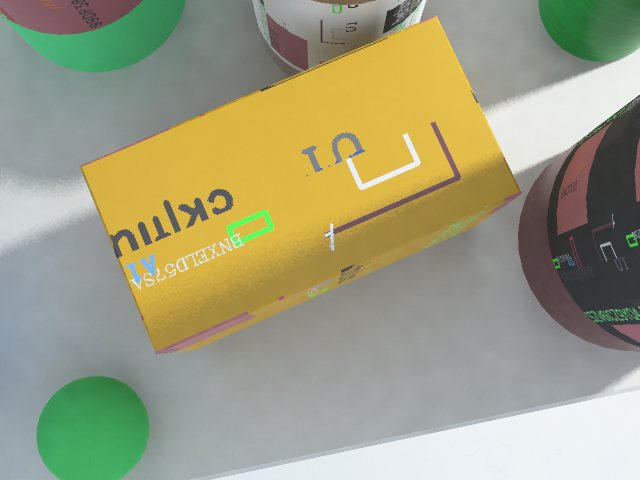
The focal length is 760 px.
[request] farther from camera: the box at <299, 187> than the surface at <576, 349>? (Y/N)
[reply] N.
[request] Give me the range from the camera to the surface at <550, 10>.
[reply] 307 mm.
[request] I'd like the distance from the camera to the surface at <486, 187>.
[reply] 235 mm.
